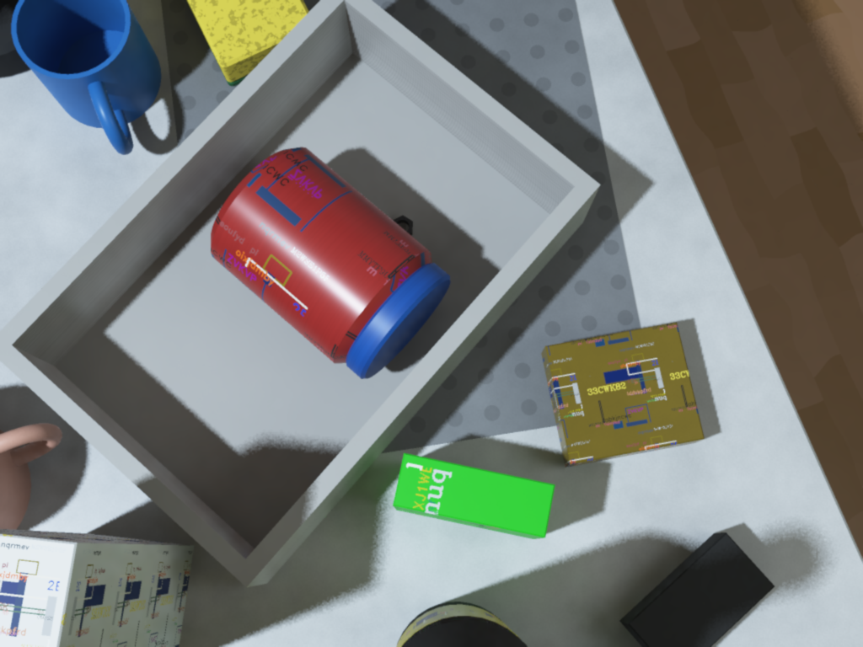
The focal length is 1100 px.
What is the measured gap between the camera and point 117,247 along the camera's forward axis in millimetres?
640

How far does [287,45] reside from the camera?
2.139 feet

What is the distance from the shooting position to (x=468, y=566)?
2.182ft

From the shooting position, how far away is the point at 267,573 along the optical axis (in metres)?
0.62

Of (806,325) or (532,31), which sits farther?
(806,325)

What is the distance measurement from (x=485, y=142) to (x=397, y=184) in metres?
0.07

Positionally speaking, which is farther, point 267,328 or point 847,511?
point 847,511

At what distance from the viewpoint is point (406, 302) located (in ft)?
2.00

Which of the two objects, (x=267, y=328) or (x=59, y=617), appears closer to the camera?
(x=59, y=617)

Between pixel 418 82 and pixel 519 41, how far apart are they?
0.09 meters

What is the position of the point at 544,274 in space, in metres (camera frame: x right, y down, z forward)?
(0.072, -0.031, 0.701)

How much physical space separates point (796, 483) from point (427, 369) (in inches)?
9.70

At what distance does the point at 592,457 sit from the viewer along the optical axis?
0.65 m

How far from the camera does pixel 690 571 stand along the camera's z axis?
636 mm

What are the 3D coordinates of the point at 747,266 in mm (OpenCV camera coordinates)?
(384, -69, 1337)

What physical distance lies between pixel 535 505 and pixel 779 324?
31.99 inches

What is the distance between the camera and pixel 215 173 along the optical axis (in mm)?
682

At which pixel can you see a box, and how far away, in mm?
[621, 394], 659 mm
